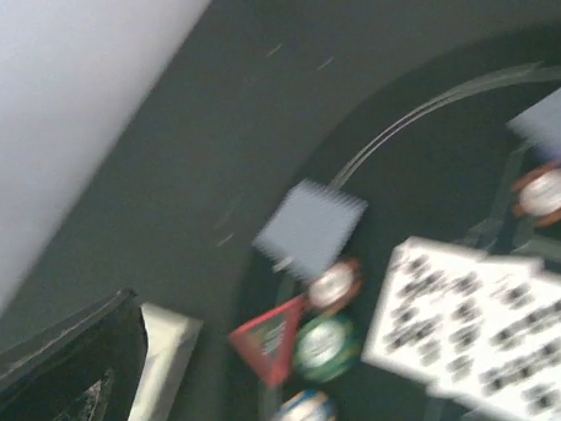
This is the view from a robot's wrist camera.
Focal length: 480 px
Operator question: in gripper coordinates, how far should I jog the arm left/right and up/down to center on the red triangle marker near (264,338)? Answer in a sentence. The sideways and vertical offset from the gripper's axis to the red triangle marker near (264,338) is 0.073 meters to the left and 0.216 meters down.
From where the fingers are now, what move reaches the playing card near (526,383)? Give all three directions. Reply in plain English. 0.098 meters to the right, 0.173 meters down and 0.123 meters forward in the gripper frame.
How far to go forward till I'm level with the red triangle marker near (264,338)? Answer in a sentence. It's 0.195 meters.
